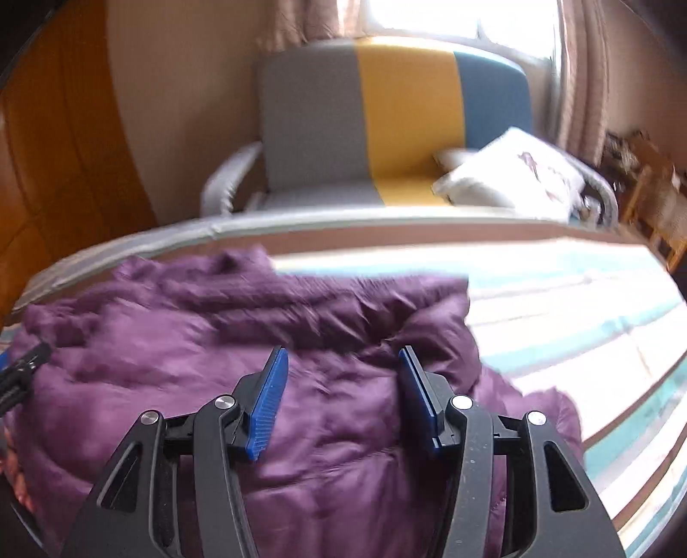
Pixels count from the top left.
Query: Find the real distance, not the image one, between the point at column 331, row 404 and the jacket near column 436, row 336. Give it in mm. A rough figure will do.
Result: 58
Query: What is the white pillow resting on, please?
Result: The white pillow is resting on the armchair.
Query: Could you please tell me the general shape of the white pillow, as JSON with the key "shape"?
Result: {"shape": "rectangular"}
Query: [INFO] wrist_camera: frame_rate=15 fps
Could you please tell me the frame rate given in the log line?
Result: The frame rate is 15 fps.
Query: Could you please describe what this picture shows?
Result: A two-armed robot's black grippers with blue pads are positioned over a puffy purple garment on a striped cover, with a multicoloured armchair and a window behind.
